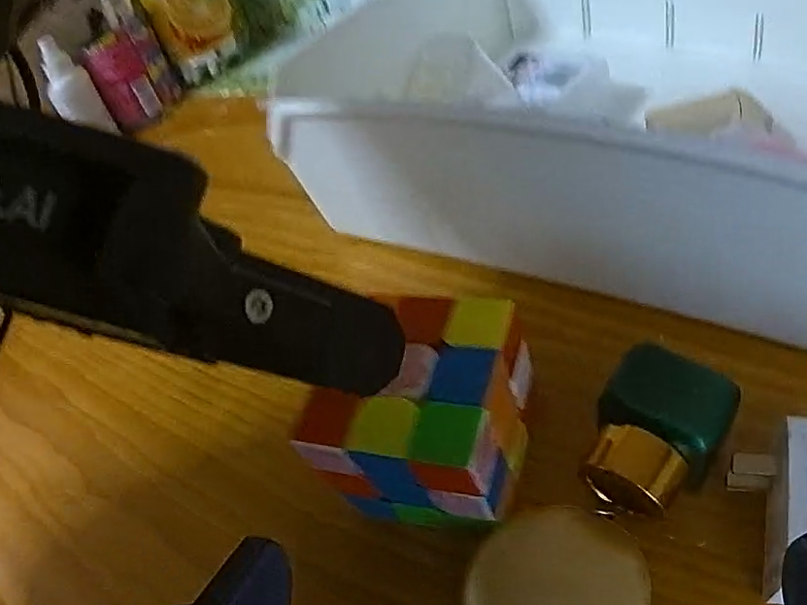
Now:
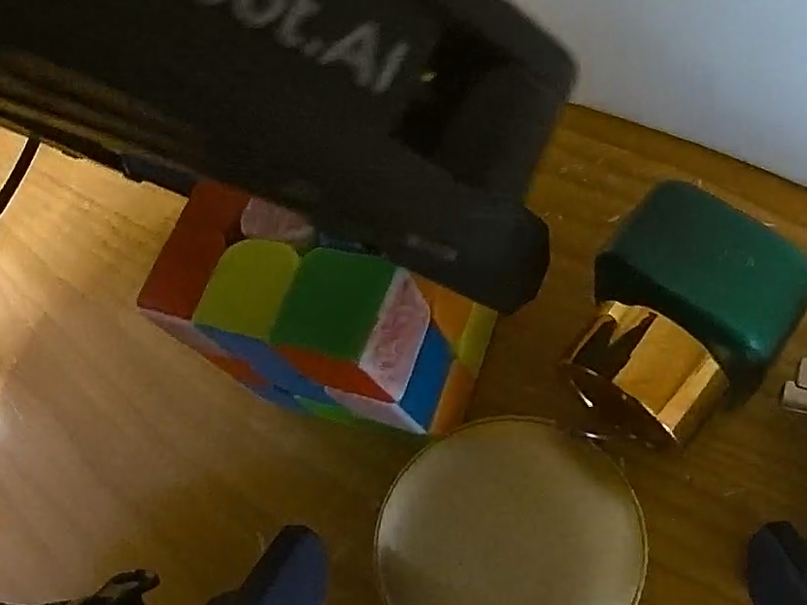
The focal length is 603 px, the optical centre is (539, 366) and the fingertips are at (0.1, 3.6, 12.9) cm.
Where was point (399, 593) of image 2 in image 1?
out of view
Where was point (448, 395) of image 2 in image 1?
[505, 494]
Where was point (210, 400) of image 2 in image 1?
[302, 511]
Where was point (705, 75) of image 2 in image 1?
[667, 265]
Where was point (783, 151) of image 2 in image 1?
[725, 310]
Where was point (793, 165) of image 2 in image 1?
[733, 318]
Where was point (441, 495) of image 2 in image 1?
[503, 561]
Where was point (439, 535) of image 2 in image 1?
[503, 588]
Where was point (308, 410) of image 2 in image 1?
[395, 514]
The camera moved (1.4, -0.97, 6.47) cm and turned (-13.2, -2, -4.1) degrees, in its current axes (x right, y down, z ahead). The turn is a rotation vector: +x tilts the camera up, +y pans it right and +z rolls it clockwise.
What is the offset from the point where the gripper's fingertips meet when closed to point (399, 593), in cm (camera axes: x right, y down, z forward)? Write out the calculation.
In image 1: out of view, so can't triangulate
Depth ≈ 11.3 cm
Right of the camera ≈ -2.8 cm
Down from the camera ≈ 4.6 cm
From the fingertips = (right, down, depth) − fingertips = (-2.8, 4.6, 11.3) − (0.1, 3.6, 12.9) = (-2.9, 1.0, -1.6) cm
Between the fingers? maybe
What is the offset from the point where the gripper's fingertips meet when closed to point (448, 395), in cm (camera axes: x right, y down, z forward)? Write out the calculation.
In image 1: (505, 494)
Lens distortion: small
Without the rotation = (505, 494) rotated by (13.2, 2, 4.1) degrees = (523, 351)
Shift in x = 523 − 448 = 75 px
Pixels from centre = 523 − 539 = -16 px
Depth = (focal length × move right − pixels from centre × move ahead) / shift = (603 × 1.4 − (-16) × 6.47) / 75 = (844.2 − (-103.52)) / 75 = 947.72 / 75 = 12.6 cm
Right of the camera = (x − centre x) × depth / focal length = (448 − 539) × 12.6 / 603 = -1.9 cm
Down from the camera = (y − centre y) × depth / focal length = (395 − 366) × 12.6 / 603 = 0.6 cm
From the fingertips = (right, down, depth) − fingertips = (-1.9, 0.6, 12.6) − (0.1, 3.6, 12.9) = (-2.0, -3.0, -0.3) cm
Between the fingers? no
